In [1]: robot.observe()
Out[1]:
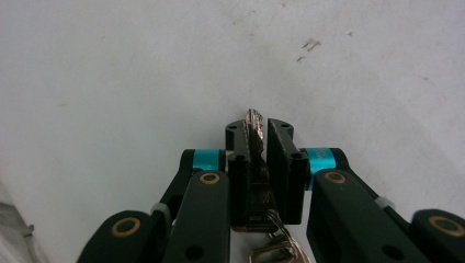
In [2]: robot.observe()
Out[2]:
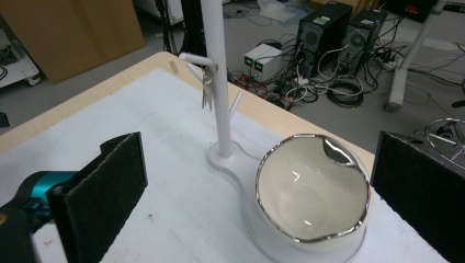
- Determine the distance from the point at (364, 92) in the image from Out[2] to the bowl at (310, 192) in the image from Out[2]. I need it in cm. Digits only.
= 145.6
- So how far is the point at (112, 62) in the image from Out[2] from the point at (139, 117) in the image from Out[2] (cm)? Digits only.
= 164.8
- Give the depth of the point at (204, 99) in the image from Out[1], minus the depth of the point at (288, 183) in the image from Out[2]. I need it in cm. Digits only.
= -21.0
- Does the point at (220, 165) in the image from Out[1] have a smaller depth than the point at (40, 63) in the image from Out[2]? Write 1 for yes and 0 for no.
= 1
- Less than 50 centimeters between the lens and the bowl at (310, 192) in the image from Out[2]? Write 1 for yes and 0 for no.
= 1
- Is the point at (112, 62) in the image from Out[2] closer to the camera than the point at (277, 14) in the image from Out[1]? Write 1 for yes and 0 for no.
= 0
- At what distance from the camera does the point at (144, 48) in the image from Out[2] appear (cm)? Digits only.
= 199.6
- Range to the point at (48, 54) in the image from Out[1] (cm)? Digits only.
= 13.0
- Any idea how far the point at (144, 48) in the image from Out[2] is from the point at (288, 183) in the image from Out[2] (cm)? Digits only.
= 200.8
